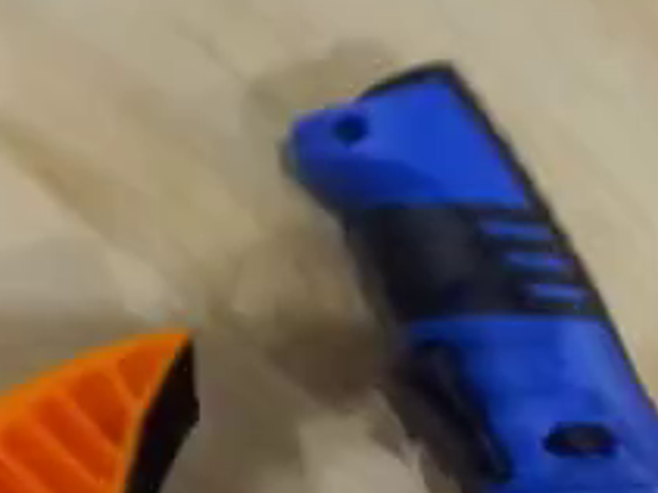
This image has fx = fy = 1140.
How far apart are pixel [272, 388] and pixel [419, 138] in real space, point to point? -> Approx. 6.6cm.
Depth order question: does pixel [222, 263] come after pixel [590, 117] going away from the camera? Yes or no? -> No.
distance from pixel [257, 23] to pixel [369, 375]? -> Approx. 8.5cm.
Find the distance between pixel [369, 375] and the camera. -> Approx. 26.8cm.
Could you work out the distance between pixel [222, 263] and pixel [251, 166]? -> Approx. 2.3cm.
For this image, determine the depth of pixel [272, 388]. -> Approx. 25.9cm.
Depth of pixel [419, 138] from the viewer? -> Approx. 23.8cm.
